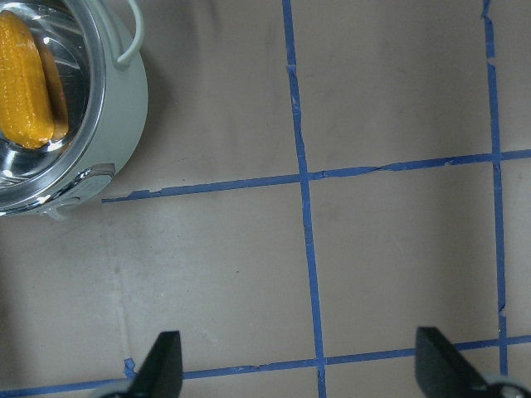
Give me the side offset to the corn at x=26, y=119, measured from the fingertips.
248 mm to the left
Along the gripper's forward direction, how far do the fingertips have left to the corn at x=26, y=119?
227 mm
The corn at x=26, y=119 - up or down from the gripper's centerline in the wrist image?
up
